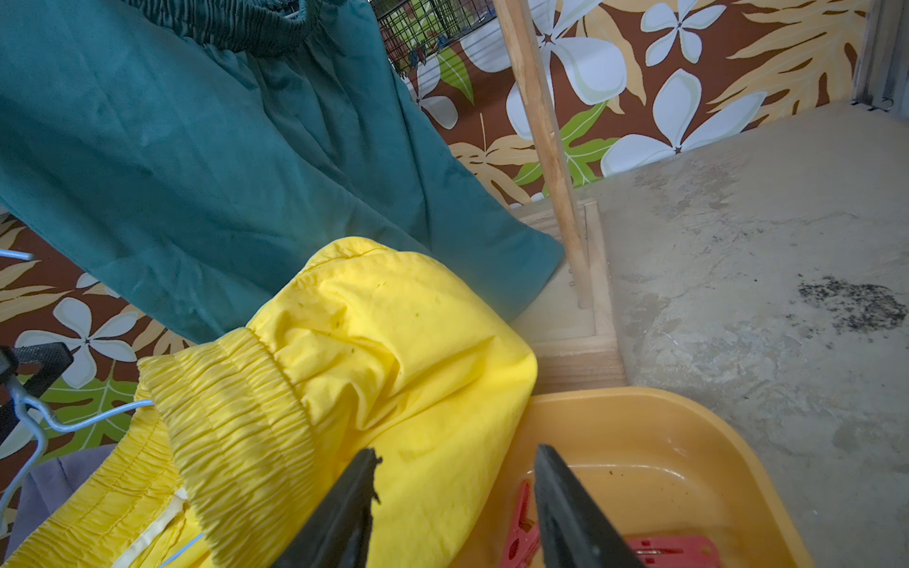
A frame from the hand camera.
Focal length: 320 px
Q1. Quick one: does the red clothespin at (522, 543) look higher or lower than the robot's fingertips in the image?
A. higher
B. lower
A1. B. lower

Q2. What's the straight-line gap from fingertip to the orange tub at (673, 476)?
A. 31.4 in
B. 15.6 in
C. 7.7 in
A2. C. 7.7 in

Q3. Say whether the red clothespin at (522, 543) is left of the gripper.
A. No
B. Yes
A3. A. No

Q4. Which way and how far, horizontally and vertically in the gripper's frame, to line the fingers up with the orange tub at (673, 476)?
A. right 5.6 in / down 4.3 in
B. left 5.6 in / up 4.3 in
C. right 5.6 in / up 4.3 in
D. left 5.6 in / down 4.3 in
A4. A. right 5.6 in / down 4.3 in

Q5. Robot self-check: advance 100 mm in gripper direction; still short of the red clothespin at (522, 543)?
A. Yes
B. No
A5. B. No

